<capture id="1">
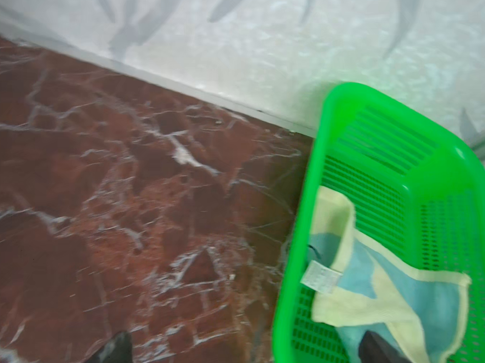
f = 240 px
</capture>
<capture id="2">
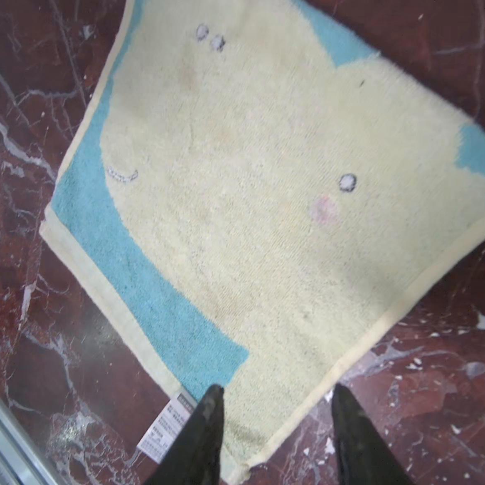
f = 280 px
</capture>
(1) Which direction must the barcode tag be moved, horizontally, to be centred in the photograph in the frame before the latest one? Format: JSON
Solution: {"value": "left"}
